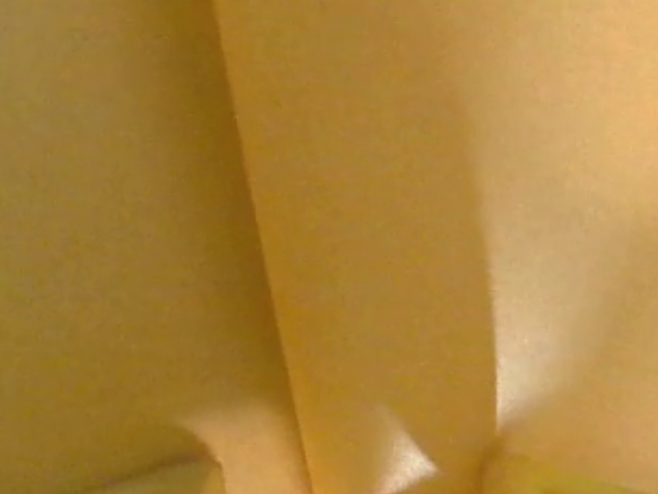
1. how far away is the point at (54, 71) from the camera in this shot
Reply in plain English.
Maybe 2.4 in.
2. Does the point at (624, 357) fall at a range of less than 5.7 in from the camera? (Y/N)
Y
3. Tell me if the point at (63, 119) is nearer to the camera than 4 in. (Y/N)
Y
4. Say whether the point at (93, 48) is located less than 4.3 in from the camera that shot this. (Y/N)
Y
